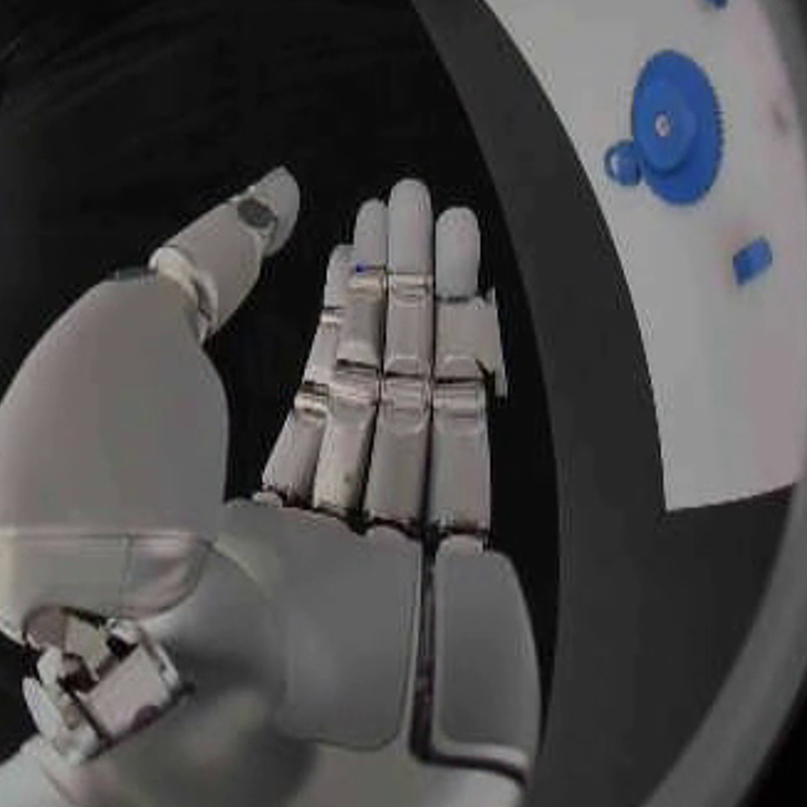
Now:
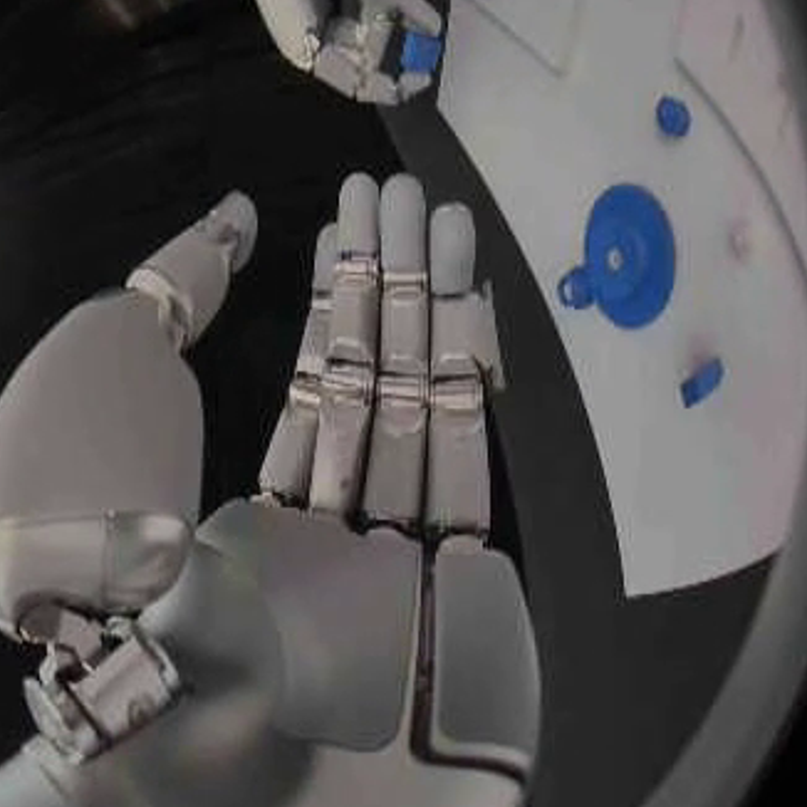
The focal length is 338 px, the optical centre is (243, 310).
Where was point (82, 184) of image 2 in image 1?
[104, 98]
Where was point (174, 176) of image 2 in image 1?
[198, 81]
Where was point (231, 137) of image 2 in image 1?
[256, 39]
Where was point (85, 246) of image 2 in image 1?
[109, 157]
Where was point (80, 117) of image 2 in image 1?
[98, 34]
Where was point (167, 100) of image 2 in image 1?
[187, 8]
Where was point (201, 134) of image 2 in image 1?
[225, 38]
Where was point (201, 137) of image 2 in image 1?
[225, 41]
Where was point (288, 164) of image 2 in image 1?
[316, 63]
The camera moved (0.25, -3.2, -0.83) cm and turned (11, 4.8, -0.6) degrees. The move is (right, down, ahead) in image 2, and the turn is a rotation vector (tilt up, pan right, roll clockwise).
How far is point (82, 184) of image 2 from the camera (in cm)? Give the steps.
Match in image 1: (104, 98)
Lens distortion: too large to triangulate
Depth ≈ 104.1 cm
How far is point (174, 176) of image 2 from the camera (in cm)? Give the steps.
Match in image 1: (198, 81)
Lens distortion: too large to triangulate
Depth ≈ 93.0 cm
